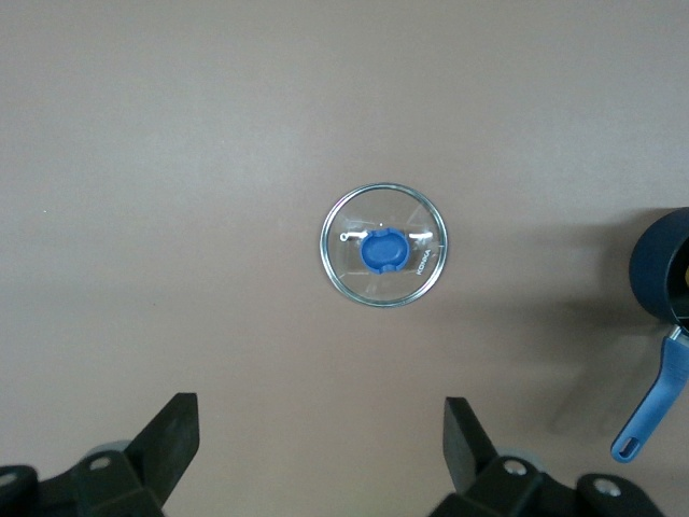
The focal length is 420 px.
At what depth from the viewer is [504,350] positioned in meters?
0.591

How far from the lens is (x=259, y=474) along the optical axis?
646 millimetres

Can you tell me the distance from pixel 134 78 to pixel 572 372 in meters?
0.736

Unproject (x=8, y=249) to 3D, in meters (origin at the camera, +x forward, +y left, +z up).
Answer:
(0.615, 0.506, 0.021)

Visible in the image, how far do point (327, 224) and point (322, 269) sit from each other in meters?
0.064

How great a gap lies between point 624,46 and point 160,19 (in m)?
0.603

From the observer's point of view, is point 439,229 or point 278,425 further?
point 278,425

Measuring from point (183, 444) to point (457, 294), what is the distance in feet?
1.611

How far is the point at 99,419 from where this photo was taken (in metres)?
0.649

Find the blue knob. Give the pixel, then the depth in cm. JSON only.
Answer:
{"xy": [382, 245], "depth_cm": 52.8}

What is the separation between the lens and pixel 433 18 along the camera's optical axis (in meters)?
0.533

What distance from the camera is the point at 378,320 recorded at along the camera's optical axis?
596 millimetres

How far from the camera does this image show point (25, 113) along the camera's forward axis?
0.583 meters

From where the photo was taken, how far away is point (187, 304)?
0.611 meters

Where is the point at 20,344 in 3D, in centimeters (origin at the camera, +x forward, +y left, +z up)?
(63.8, 50.4, -12.5)

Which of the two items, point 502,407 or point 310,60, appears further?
point 502,407

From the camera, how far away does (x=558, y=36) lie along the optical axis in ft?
1.726
